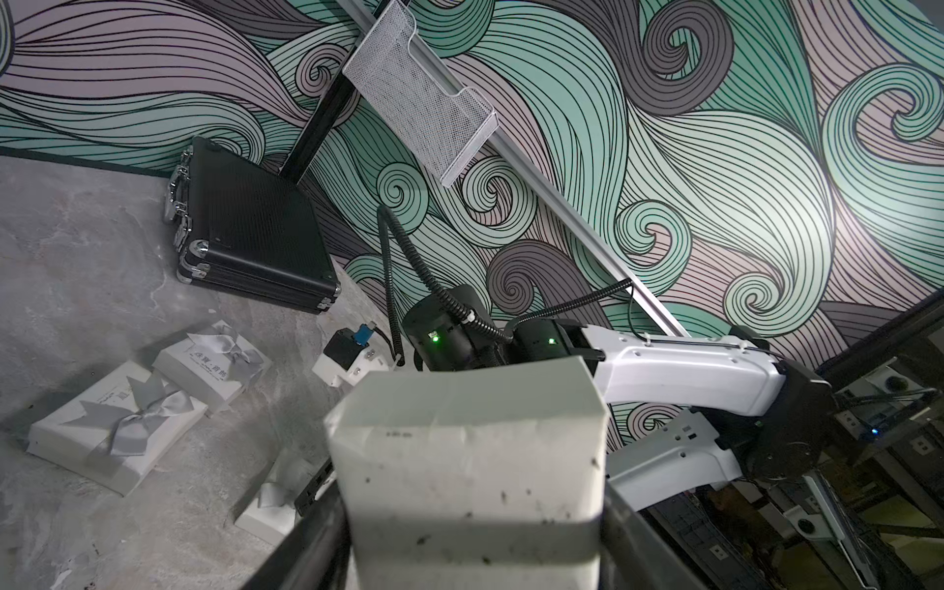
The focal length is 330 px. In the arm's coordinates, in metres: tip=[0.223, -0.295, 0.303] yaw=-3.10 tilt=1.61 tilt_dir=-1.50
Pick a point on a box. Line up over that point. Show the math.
Box: at (90, 447)
Going straight down, the gripper lands at: (466, 488)
Gap right in the image ≈ -0.142 m
Gap up in the image ≈ 0.112 m
Image right, in the arm's axes = (cos(yaw), sin(yaw)) = (cos(-3.10), sin(-3.10)) = (-0.999, -0.042)
Image up, in the arm's axes = (-sin(yaw), cos(yaw)) = (0.042, -0.999)
Move = gap right × image right + gap up × image up = -0.142 × (-0.999, -0.042) + 0.112 × (0.042, -0.999) = (0.147, -0.106) m
New position = tip + move = (0.223, -0.295) + (0.147, -0.106) = (0.370, -0.401) m
Length of the move = √(0.147² + (-0.106)²) = 0.181 m
Lined up before the move (within 0.02 m)? 0.181 ≥ 0.02, so no
